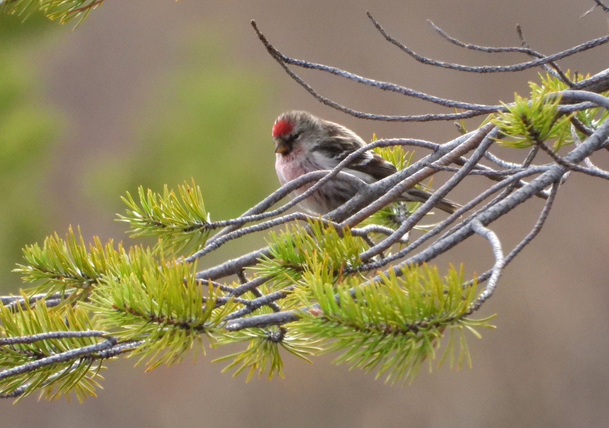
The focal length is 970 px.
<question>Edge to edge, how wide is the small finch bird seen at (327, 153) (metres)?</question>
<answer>0.055 m</answer>
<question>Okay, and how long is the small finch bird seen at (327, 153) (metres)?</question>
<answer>0.120 m</answer>
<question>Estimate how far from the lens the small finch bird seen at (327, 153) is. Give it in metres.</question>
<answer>0.597 m</answer>
